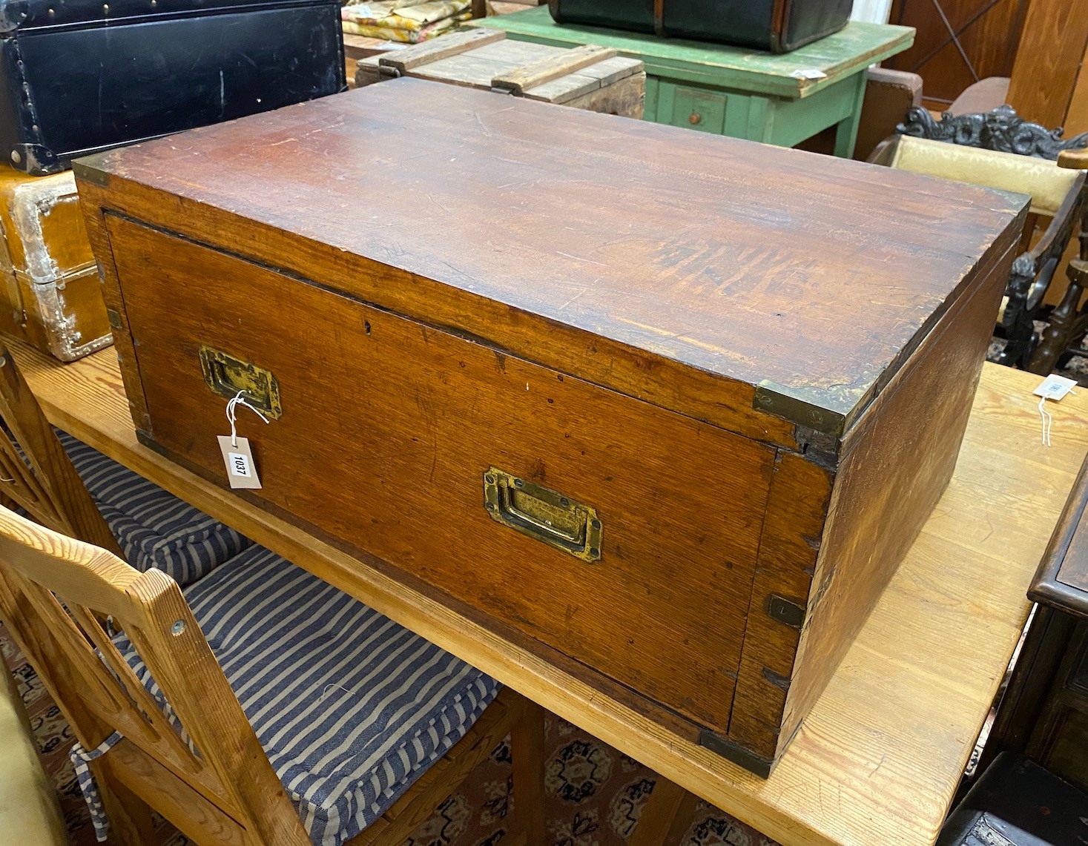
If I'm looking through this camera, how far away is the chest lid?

4.0 ft.

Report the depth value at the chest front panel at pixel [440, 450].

4.0 ft.

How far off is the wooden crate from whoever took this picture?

6.3 ft.

